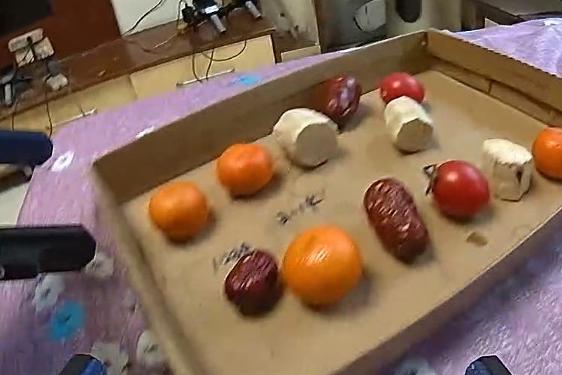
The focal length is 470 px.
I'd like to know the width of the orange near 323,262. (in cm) 3.5 cm or so.
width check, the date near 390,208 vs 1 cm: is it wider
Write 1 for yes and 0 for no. 1
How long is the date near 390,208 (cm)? around 4.5 cm
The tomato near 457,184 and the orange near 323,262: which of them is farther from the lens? The tomato is further.
